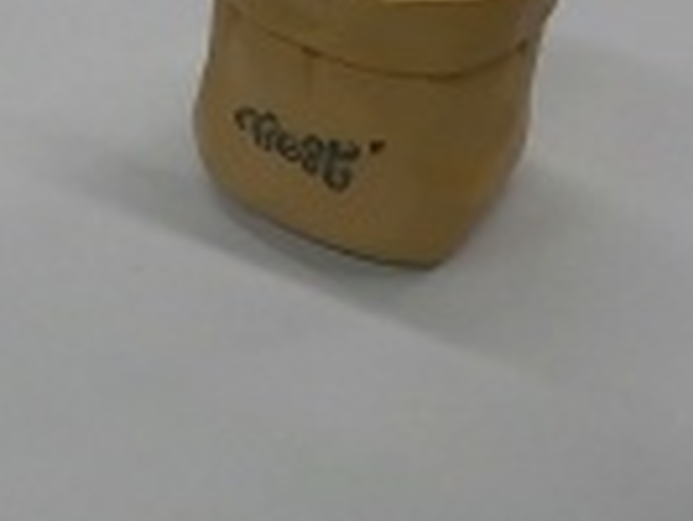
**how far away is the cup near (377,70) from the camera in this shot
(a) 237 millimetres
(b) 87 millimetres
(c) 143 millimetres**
a

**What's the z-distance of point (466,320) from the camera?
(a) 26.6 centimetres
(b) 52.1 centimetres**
a

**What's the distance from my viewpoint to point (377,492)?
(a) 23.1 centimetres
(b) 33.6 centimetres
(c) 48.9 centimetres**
a

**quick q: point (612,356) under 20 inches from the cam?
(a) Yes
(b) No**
a

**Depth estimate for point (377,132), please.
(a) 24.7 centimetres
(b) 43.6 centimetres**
a

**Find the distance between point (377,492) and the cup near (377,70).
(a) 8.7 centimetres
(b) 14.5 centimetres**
a

